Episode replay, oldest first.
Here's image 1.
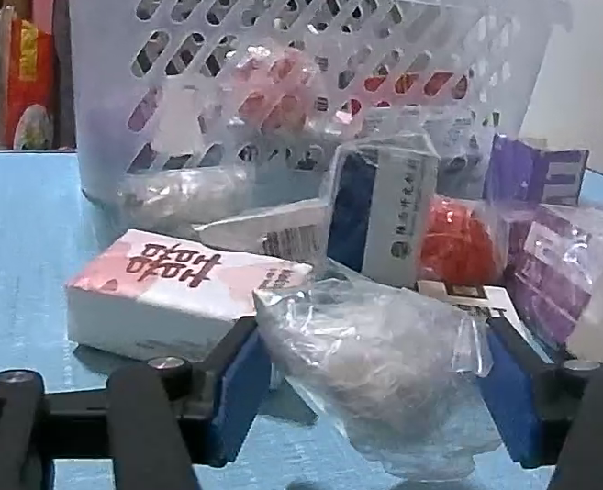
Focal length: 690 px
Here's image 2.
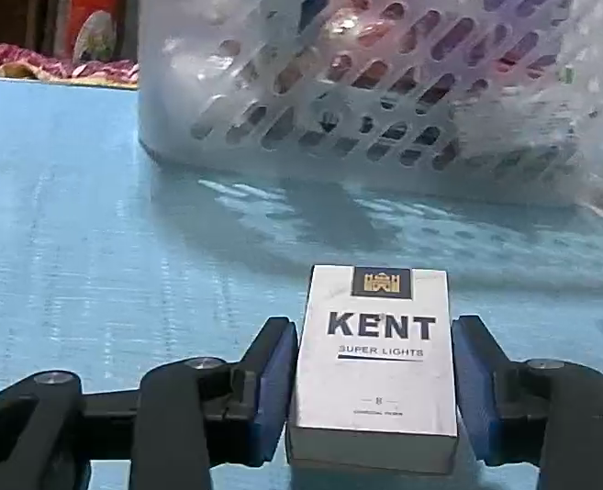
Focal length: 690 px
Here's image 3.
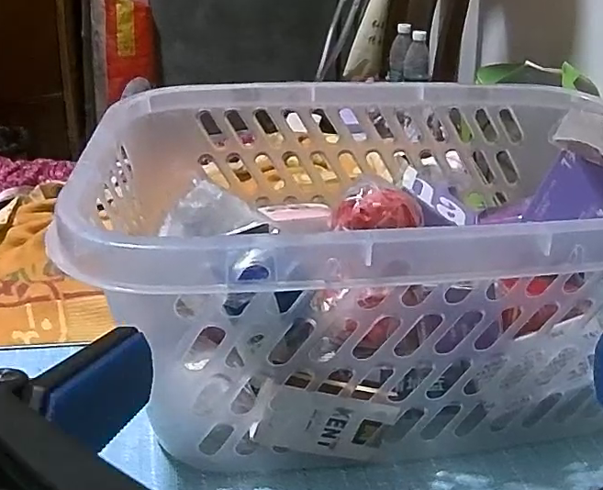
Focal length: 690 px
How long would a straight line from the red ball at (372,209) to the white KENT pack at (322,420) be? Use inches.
3.8
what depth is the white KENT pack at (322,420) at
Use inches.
11.3
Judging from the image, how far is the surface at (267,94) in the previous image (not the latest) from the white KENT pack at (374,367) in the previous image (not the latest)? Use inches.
7.3
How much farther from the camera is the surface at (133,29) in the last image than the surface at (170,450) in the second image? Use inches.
89.8
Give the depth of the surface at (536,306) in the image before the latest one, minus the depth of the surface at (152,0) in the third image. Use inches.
-86.5
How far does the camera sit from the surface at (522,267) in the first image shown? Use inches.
10.3
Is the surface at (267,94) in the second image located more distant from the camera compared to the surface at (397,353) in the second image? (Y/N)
Y
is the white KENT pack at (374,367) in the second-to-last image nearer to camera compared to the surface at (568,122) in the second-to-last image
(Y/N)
Y
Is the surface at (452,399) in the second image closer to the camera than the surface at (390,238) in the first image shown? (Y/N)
Y
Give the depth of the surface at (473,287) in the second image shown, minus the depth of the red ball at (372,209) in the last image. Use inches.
-1.9
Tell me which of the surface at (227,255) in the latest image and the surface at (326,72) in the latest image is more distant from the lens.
surface at (326,72) in the latest image
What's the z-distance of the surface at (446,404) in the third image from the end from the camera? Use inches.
5.2
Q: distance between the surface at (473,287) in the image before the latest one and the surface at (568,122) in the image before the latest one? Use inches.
4.6
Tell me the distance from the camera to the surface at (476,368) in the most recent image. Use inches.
11.0
